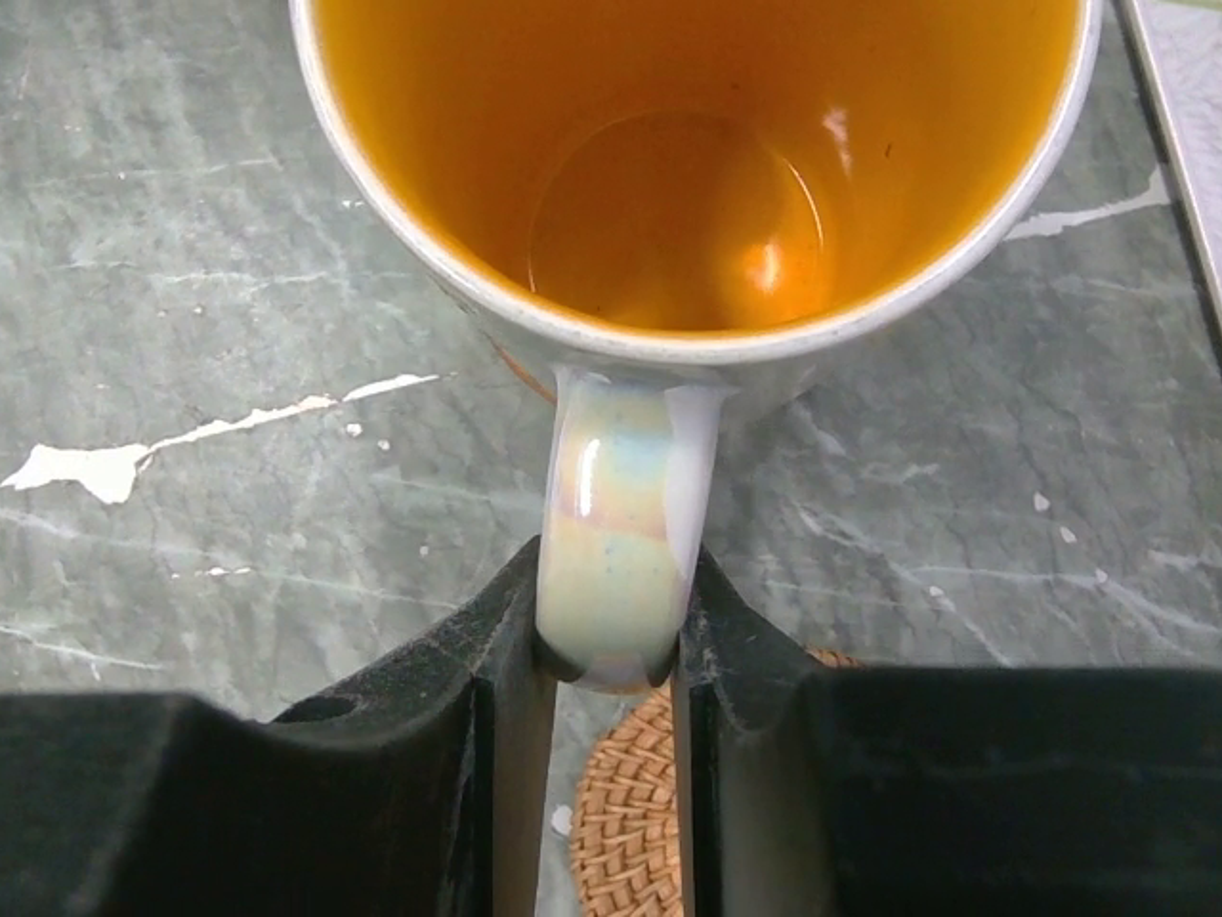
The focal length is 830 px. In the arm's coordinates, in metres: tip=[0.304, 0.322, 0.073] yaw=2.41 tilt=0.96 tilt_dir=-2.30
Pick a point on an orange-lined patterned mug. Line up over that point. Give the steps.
Orange-lined patterned mug: pixel (688, 182)
Spot straight below the gripper: (618, 558)
Offset right in the image ≈ 0.014 m
Offset up in the image ≈ 0.084 m
Image right, in the arm's axes = (cos(yaw), sin(yaw)) = (cos(2.41), sin(2.41)) = (-0.744, 0.668)
Image up, in the arm's axes = (-sin(yaw), cos(yaw)) = (-0.668, -0.744)
Move = offset right × image right + offset up × image up = 0.014 × (-0.744, 0.668) + 0.084 × (-0.668, -0.744) = (-0.067, -0.053) m
Target = tip + move = (0.304, 0.322) + (-0.067, -0.053) = (0.237, 0.269) m
Distance to move = √((-0.067)² + (-0.053)²) = 0.085 m
Lined up to begin with (within 0.02 m)? 0.085 ≥ 0.02, so no
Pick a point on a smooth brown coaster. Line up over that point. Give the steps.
Smooth brown coaster: pixel (627, 822)
Spot straight below the gripper: (618, 558)
Offset right in the image ≈ 0.000 m
Offset up in the image ≈ -0.067 m
Image right, in the arm's axes = (cos(yaw), sin(yaw)) = (cos(2.41), sin(2.41)) = (-0.744, 0.668)
Image up, in the arm's axes = (-sin(yaw), cos(yaw)) = (-0.668, -0.744)
Move = offset right × image right + offset up × image up = 0.000 × (-0.744, 0.668) + (-0.067) × (-0.668, -0.744) = (0.045, 0.050) m
Target = tip + move = (0.304, 0.322) + (0.045, 0.050) = (0.349, 0.372) m
Distance to move = √(0.045² + 0.050²) = 0.067 m
Lined up to begin with (within 0.02 m)? 0.067 ≥ 0.02, so no
